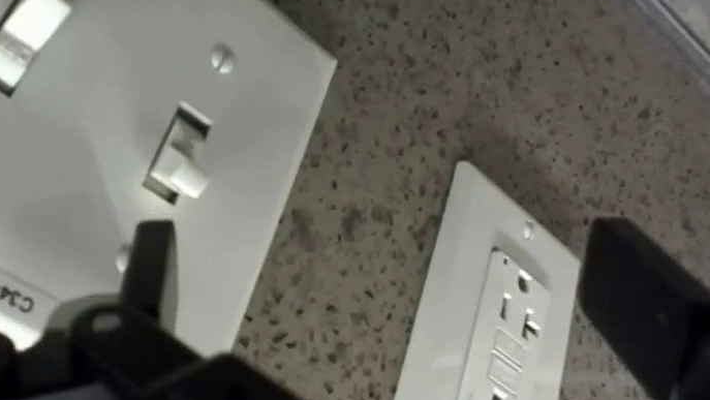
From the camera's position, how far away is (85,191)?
161mm

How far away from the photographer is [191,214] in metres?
0.181

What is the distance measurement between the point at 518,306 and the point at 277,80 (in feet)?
0.368

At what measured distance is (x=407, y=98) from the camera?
251 millimetres

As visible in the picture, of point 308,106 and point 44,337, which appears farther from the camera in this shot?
point 308,106

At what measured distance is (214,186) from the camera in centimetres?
18.7

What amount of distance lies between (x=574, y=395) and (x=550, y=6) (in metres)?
0.154

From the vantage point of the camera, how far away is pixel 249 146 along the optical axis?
197 millimetres

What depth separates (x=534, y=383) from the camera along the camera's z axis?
259mm

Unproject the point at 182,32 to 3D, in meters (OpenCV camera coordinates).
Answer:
(-0.044, -0.043, 0.188)

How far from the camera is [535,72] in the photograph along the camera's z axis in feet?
1.009

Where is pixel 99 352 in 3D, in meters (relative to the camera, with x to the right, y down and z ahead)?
(-0.036, 0.022, 0.104)

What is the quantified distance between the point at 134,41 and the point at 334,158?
70 mm

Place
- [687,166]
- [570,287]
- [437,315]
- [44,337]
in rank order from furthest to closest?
[687,166] → [570,287] → [437,315] → [44,337]

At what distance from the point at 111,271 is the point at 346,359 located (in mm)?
77

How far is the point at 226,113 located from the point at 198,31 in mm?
22

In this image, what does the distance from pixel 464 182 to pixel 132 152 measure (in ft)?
0.406

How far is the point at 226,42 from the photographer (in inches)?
7.77

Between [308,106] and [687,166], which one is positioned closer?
[308,106]

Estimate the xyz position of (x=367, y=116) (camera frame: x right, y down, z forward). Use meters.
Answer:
(0.003, -0.026, 0.236)

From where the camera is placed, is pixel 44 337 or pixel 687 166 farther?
pixel 687 166

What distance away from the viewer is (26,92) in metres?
0.155

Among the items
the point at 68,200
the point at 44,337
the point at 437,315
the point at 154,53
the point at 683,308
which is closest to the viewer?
the point at 44,337
